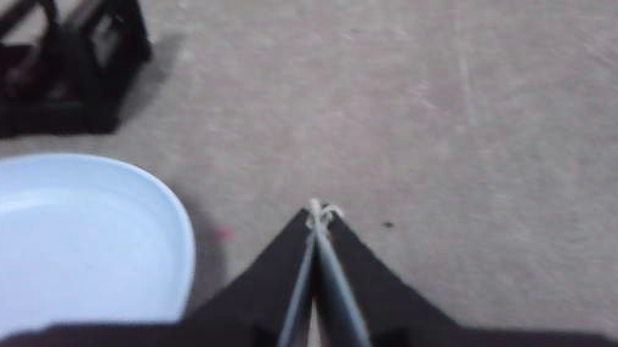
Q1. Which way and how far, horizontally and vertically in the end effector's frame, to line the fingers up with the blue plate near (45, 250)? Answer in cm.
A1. Left by 14.6 cm; down by 10.0 cm

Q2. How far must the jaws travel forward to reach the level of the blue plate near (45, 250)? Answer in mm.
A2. About 131 mm

